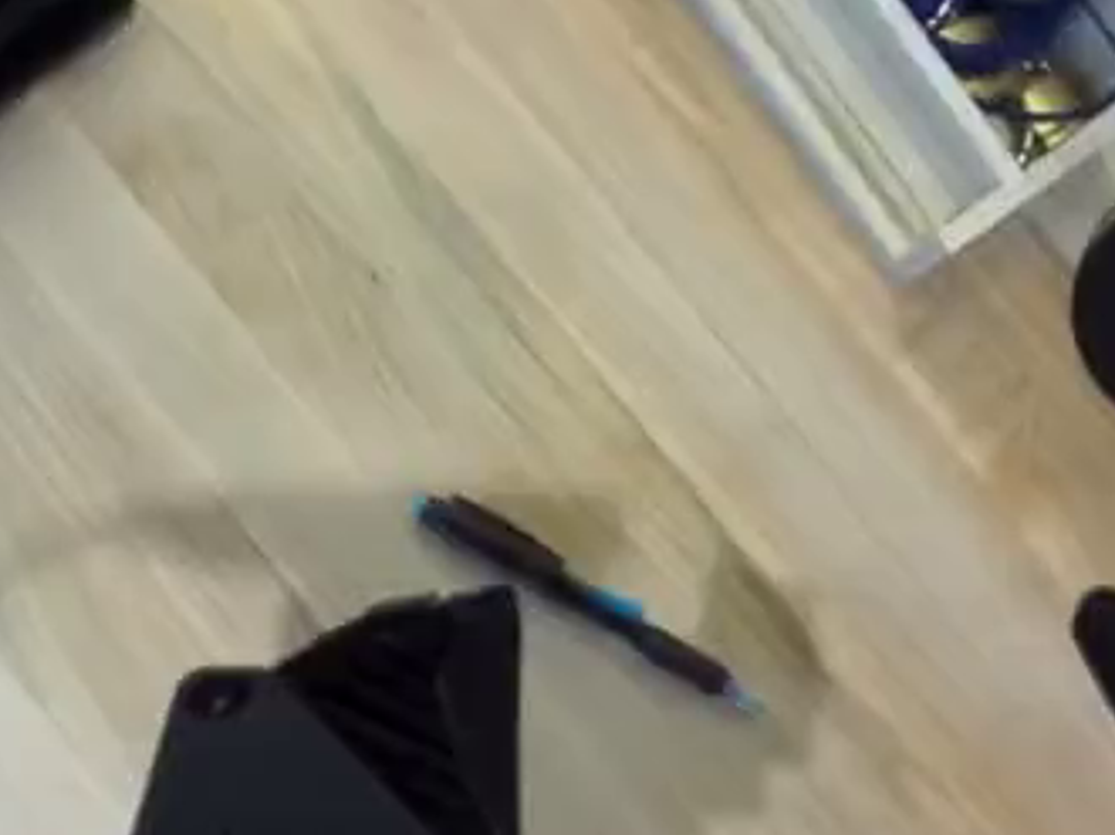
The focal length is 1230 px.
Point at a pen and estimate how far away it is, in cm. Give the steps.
Pixel: (454, 518)
Opposite edges: (424, 499), (749, 693)
Apparent size = sqrt((749 - 424)**2 + (693 - 499)**2) = 378 px
Actual size ~ 13.8 cm
Distance from the camera = focal length * actual size / apparent size = 1230 * 13.8 / 378 = 44.9 cm
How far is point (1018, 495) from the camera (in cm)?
48.1
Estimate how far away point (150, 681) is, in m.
0.426
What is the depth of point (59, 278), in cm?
43.8
